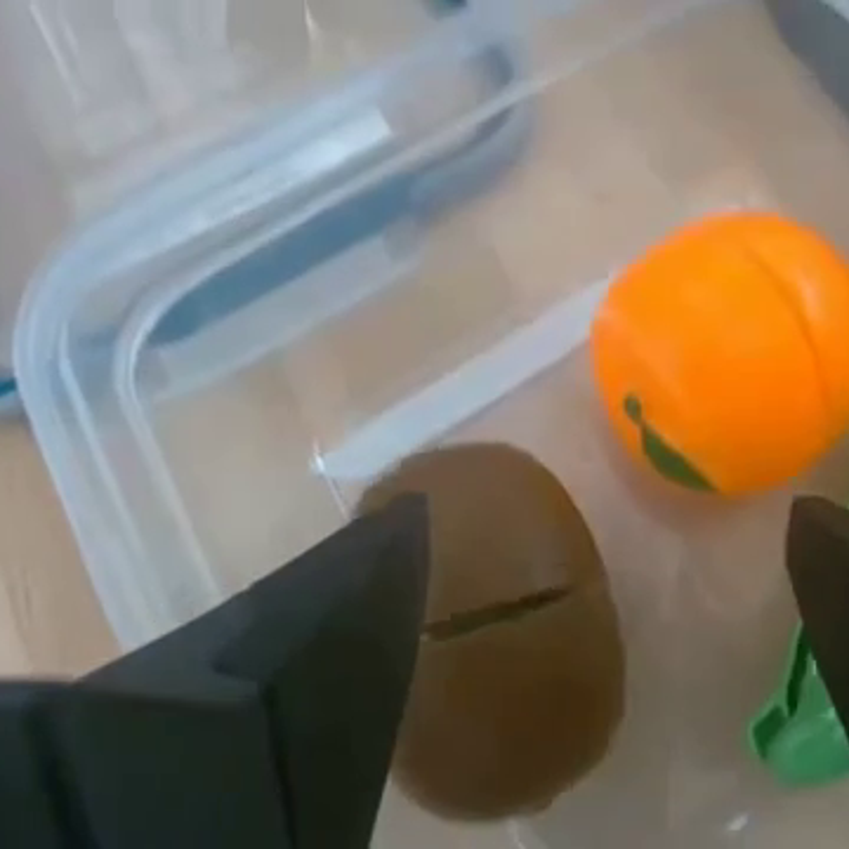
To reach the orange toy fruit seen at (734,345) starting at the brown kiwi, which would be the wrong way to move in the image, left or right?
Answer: Left
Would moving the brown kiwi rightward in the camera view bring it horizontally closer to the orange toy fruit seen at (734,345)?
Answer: Yes
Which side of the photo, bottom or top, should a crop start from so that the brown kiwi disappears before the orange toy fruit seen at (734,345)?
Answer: Bottom
